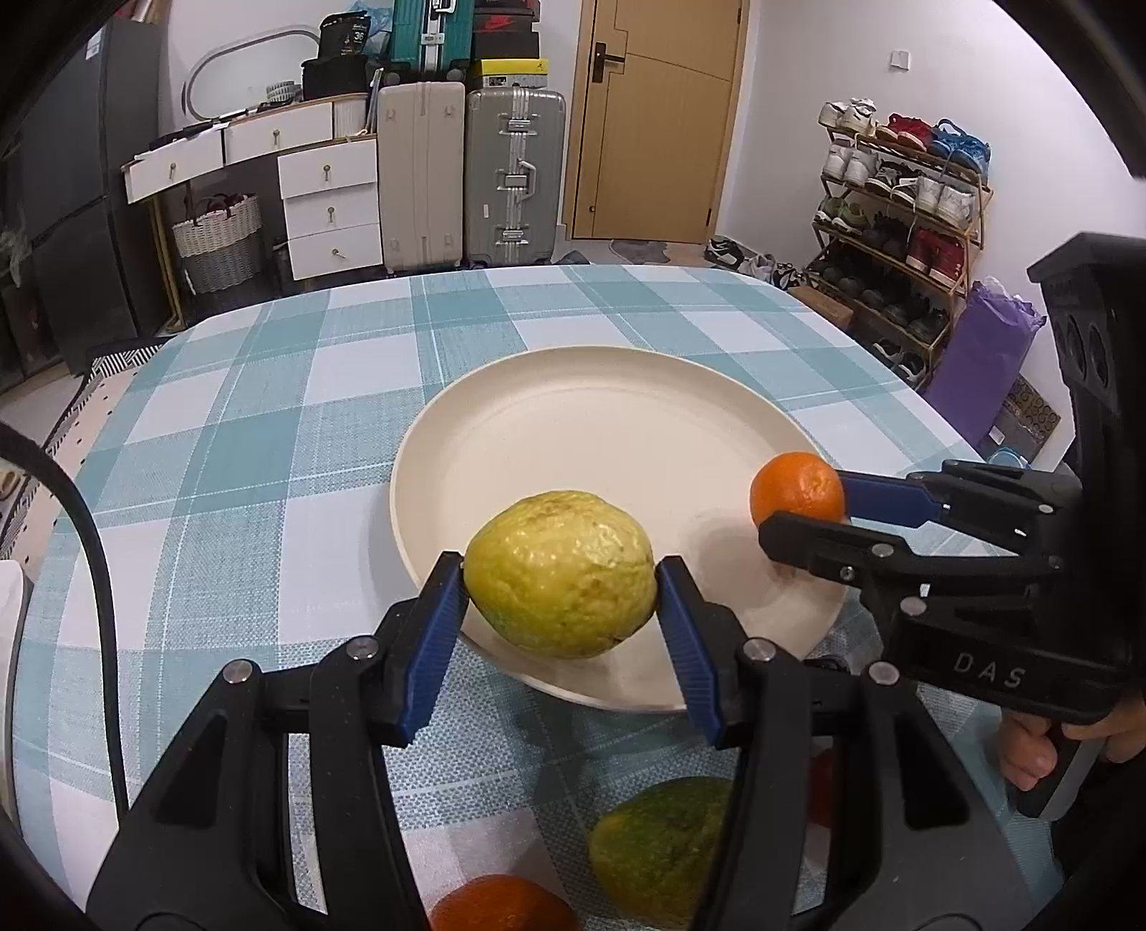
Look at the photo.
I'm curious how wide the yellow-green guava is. 0.045 meters or so.
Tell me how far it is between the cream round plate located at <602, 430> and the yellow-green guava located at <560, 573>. Roughly 0.135 meters in a straight line.
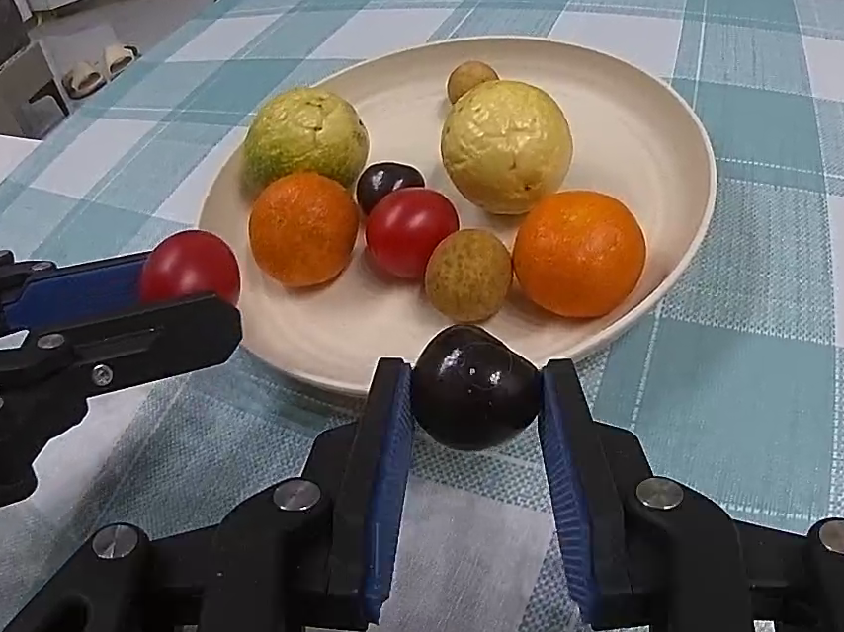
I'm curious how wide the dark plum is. 0.025 meters or so.
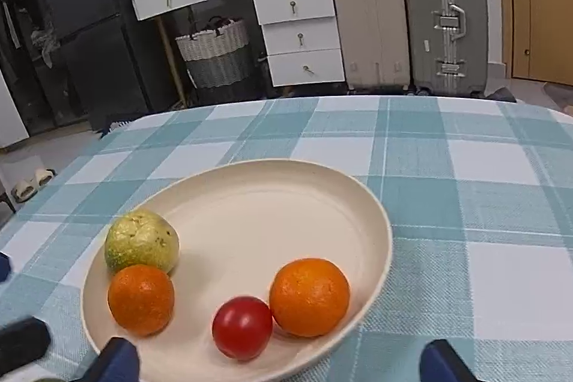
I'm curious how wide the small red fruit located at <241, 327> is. 0.028 meters or so.
